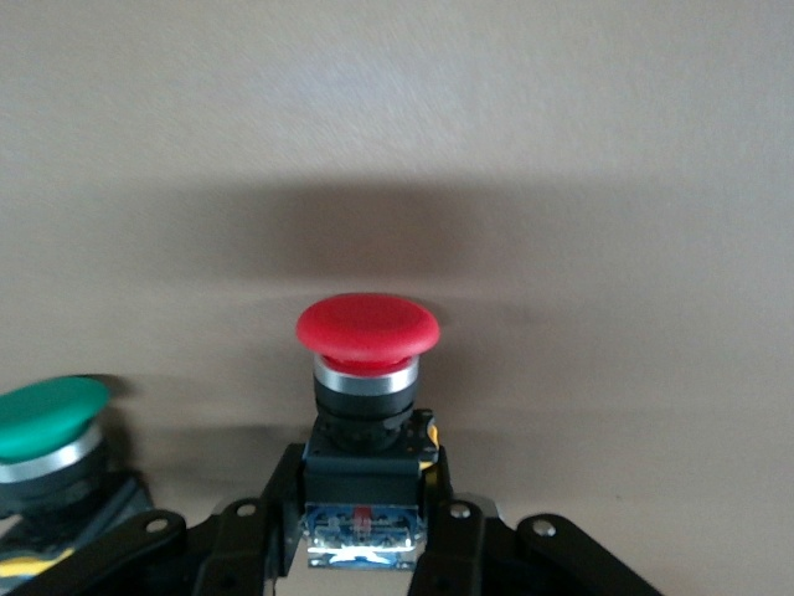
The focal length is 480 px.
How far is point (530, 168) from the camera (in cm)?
14.0
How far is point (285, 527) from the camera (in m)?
0.125
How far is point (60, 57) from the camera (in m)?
0.131
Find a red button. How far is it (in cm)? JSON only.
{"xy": [367, 334], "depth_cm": 12.1}
